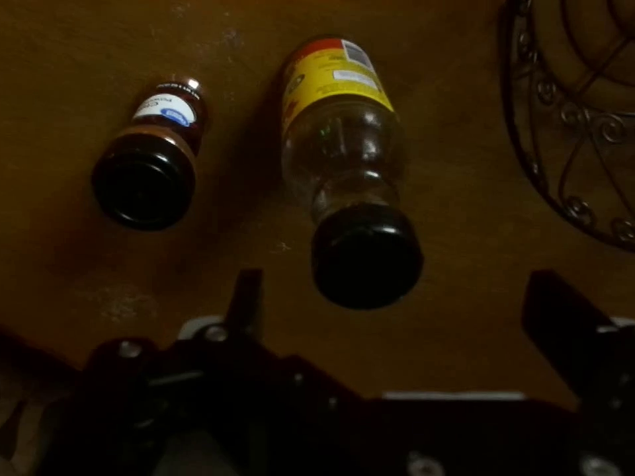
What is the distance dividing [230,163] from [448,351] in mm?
306

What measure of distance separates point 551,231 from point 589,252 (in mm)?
49

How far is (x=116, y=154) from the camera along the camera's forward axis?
0.777 feet

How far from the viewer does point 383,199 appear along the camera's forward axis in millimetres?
185

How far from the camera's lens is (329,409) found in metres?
0.085

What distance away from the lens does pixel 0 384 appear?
868 millimetres

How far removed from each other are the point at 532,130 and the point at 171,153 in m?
0.249

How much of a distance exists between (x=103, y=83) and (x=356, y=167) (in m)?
0.218

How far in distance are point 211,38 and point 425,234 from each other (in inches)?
9.13

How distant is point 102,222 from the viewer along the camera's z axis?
0.396 m

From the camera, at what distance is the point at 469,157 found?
14.89 inches

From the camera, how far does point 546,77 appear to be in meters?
0.333

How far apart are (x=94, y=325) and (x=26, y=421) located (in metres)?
0.557

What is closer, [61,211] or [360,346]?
[61,211]

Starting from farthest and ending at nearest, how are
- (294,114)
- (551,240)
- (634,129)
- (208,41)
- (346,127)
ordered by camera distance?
(551,240)
(634,129)
(208,41)
(294,114)
(346,127)

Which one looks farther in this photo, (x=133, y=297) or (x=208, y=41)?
(x=133, y=297)

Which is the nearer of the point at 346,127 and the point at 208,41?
the point at 346,127

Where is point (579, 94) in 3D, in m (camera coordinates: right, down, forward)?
(0.181, -0.100, 0.343)

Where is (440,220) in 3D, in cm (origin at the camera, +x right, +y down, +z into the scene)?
(10.3, -1.5, 41.3)

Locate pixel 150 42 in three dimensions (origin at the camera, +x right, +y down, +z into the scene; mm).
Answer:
(-109, -128, 314)

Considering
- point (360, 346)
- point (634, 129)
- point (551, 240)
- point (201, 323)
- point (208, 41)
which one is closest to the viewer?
point (208, 41)

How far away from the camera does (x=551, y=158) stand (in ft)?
1.184

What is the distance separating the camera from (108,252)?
1.362 feet
